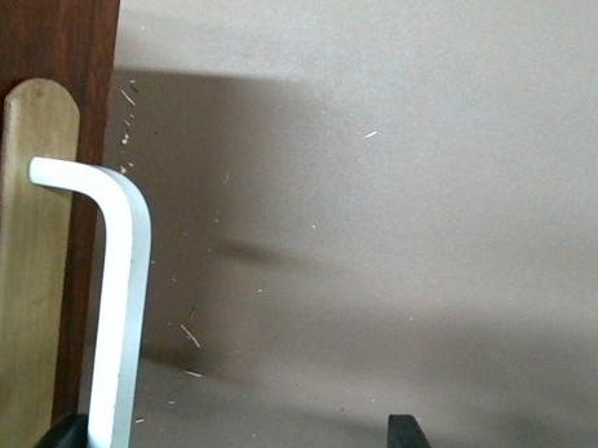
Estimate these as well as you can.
distant one of the point at (225, 152), the white handle at (110, 341)	point at (225, 152)
line length the point at (217, 378) to the white handle at (110, 341) (m)	0.16
measured depth of the point at (217, 378) (m)	0.28
the point at (588, 314)/the point at (168, 328) farther from lens	point at (168, 328)
